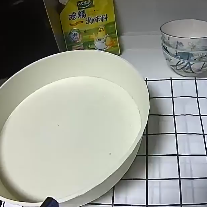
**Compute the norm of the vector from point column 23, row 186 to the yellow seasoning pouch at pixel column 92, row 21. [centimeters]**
The actual distance between point column 23, row 186 and the yellow seasoning pouch at pixel column 92, row 21 is close to 36.8 centimetres.

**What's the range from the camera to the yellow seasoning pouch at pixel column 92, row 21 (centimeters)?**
In this image, the depth of the yellow seasoning pouch at pixel column 92, row 21 is roughly 45.5 centimetres.

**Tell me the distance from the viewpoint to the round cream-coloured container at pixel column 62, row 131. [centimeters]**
The distance between the lens and the round cream-coloured container at pixel column 62, row 131 is 33.3 centimetres.

